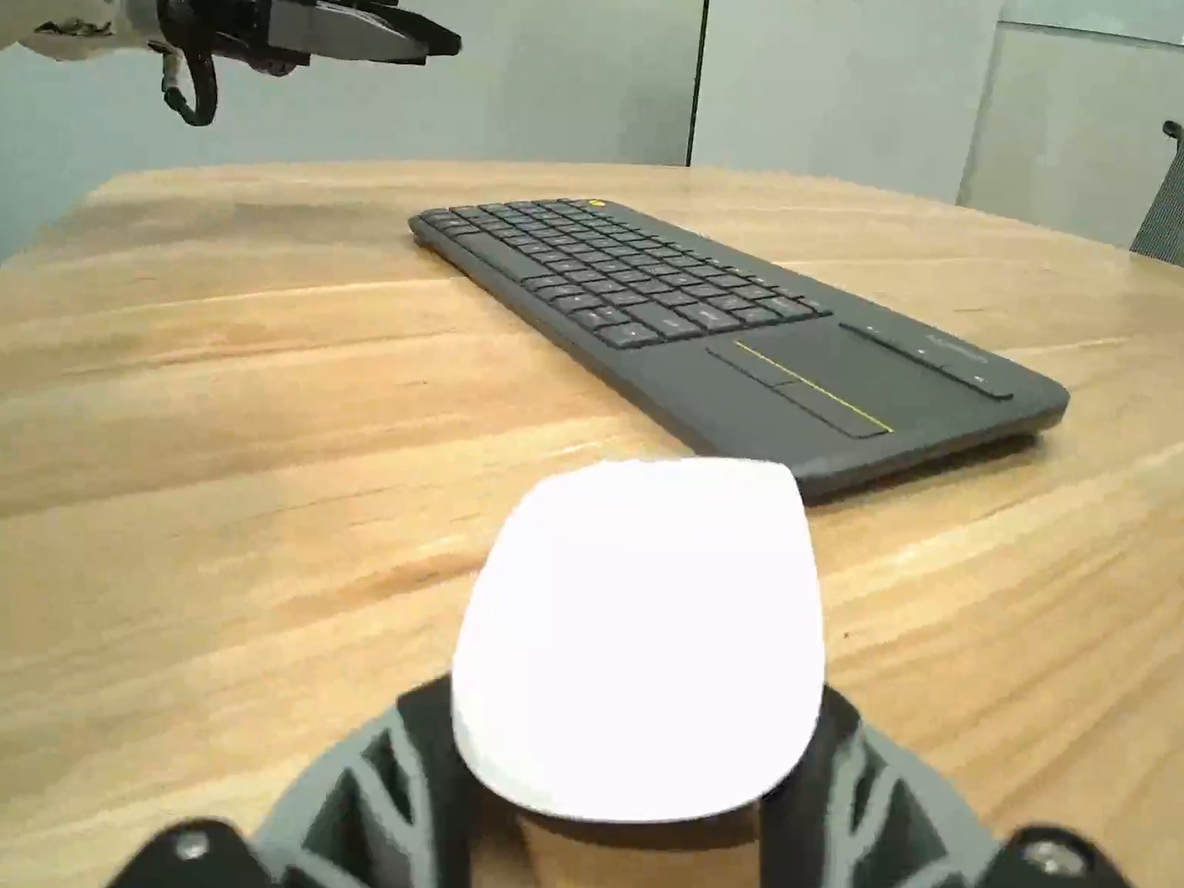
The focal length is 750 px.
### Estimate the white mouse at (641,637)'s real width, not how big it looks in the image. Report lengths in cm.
6.0 cm

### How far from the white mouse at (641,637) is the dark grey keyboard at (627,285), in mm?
230 mm

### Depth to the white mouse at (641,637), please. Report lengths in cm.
12.3 cm

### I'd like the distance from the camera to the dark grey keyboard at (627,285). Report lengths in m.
0.322 m

